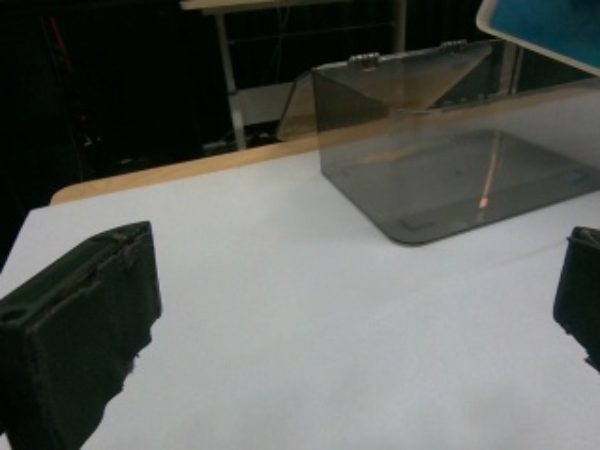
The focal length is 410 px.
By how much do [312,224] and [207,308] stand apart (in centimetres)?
11.3

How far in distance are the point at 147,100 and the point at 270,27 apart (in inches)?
24.33

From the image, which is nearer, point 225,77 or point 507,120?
point 507,120

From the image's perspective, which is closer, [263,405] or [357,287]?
[263,405]

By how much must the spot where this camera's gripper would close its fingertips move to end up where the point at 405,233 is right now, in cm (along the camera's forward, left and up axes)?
(17.2, -6.0, 0.2)

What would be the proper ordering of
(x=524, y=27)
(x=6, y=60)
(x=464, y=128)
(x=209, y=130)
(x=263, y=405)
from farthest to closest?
(x=209, y=130), (x=6, y=60), (x=524, y=27), (x=464, y=128), (x=263, y=405)

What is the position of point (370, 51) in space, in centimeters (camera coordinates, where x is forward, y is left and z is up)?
(190.0, -33.2, 81.7)

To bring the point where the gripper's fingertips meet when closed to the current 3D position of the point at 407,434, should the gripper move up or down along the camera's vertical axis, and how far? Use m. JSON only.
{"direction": "down", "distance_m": 0.084}

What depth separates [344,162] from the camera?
1.122 feet

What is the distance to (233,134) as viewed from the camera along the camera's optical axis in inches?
71.45

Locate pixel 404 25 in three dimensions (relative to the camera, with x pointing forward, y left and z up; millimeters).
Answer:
(1786, -464, 890)

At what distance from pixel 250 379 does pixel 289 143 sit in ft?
1.188

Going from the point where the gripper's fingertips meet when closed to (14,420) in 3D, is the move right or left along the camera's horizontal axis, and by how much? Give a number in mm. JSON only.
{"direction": "left", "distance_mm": 56}

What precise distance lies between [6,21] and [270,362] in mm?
1383

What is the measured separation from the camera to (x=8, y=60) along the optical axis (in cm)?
117.0

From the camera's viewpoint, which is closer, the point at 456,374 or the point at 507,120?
the point at 456,374

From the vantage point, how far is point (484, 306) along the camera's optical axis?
23.3 cm

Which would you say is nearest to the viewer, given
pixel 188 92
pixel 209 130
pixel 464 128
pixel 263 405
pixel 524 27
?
pixel 263 405

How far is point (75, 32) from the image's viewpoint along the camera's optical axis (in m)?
1.643

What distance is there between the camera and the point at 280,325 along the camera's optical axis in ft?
0.779

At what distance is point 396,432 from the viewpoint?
176mm

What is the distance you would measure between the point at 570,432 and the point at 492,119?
7.00 inches

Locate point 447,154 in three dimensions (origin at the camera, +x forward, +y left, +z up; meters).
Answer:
(0.254, -0.094, 0.045)

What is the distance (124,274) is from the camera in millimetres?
79

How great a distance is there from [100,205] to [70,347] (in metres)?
0.364

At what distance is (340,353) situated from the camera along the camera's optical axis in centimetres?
21.5

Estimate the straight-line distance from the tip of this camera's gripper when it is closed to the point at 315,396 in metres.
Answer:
0.111
